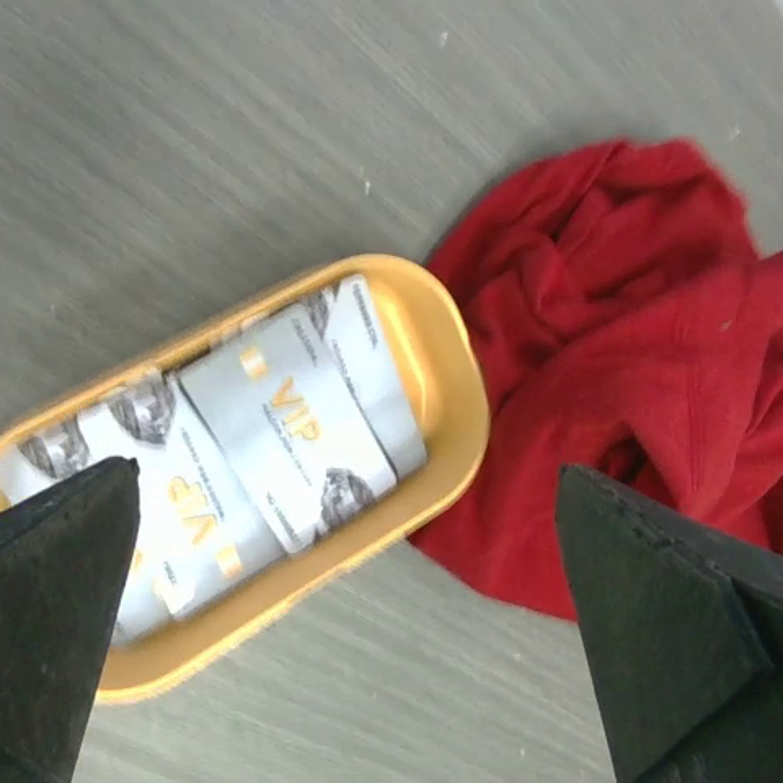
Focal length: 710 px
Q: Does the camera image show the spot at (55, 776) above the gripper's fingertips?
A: no
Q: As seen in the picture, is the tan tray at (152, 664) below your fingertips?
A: yes
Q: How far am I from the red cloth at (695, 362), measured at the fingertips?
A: roughly 16.4 centimetres
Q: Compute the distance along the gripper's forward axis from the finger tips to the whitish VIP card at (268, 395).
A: roughly 9.0 centimetres
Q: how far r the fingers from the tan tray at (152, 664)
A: roughly 13.9 centimetres
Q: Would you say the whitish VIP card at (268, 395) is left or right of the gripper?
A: left
